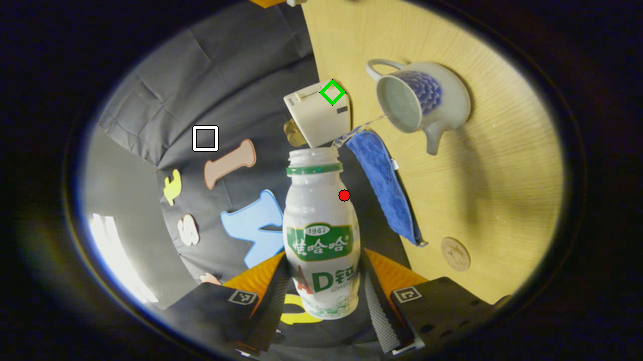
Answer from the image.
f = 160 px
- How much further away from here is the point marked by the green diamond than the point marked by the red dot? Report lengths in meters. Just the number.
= 0.264
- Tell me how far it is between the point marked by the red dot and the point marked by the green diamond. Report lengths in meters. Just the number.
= 0.396
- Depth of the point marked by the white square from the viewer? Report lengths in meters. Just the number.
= 0.703
